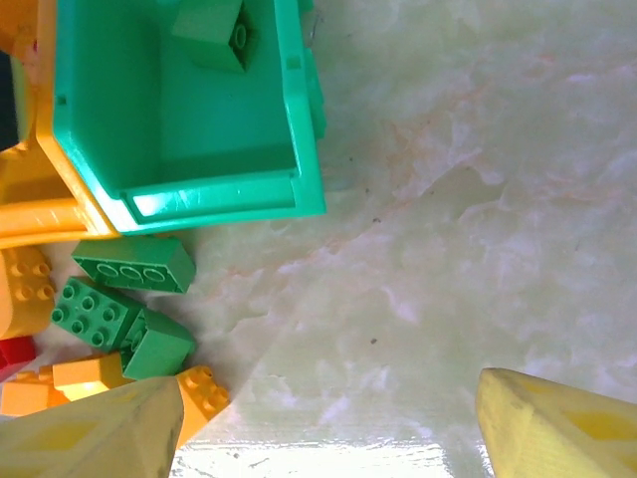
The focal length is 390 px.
[request] Of two statements, 'the green lego at (x=142, y=263) is left of the centre' and 'the green lego at (x=142, y=263) is right of the centre', which is false, the second or the first? Return JSON.
[reply] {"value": "the second"}
[request] If someone viewed this photo upside down, would the green lego at (x=142, y=263) look lower than the yellow-orange lego at (x=204, y=398) to them? Return JSON.
[reply] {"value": "yes"}
[request] Trimming the image upward from its lower edge, which of the green lego at (x=142, y=263) or the green brick at (x=157, y=344) is the first to be trimmed off? Return JSON.
[reply] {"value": "the green brick"}
